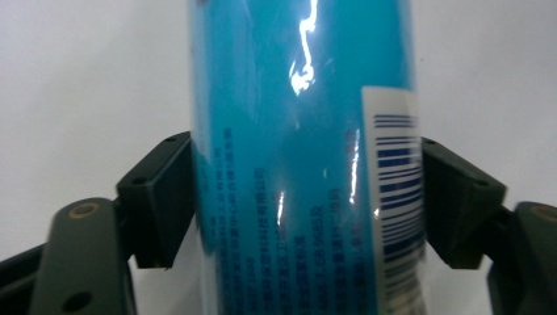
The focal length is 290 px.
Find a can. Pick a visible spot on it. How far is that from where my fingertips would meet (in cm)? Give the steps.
Where the fingertips would meet: at (291, 145), depth ≈ 10.8 cm
Can: at (308, 151), depth ≈ 6.2 cm
Ahead = object depth - fingertip depth = 6.2 - 10.8 = -4.6 cm
Right of the fingertips ≈ 0.2 cm
Down from the fingertips ≈ 0.3 cm
Total distance = √(ahead² + right² + down²) = √((-4.6)² + 0.2² + 0.3²) = 4.6 cm
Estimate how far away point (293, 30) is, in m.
0.06
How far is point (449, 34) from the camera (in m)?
0.11
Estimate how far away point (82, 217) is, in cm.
6.6
